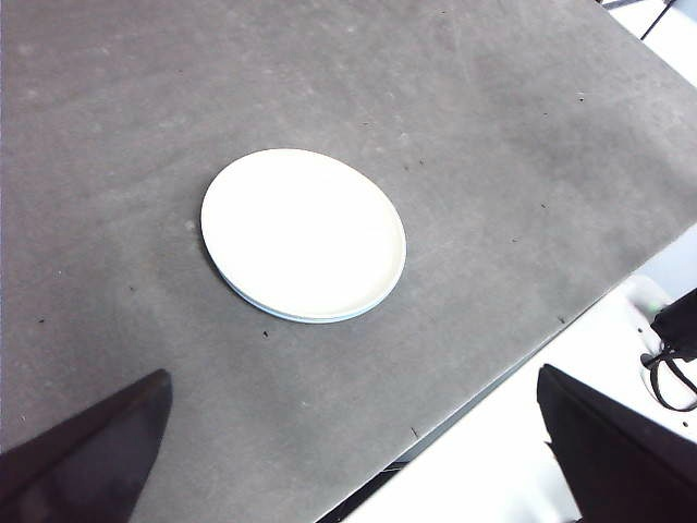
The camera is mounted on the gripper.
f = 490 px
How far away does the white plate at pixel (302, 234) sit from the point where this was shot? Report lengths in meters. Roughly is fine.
0.51 meters
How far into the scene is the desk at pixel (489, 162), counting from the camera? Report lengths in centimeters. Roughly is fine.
64 centimeters
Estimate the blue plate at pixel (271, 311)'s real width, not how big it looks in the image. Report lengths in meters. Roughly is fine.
0.21 meters
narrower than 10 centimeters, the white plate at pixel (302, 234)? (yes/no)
No
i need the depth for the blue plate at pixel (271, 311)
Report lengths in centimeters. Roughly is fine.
45 centimeters
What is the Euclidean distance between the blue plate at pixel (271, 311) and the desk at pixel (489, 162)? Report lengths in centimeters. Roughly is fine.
36 centimeters
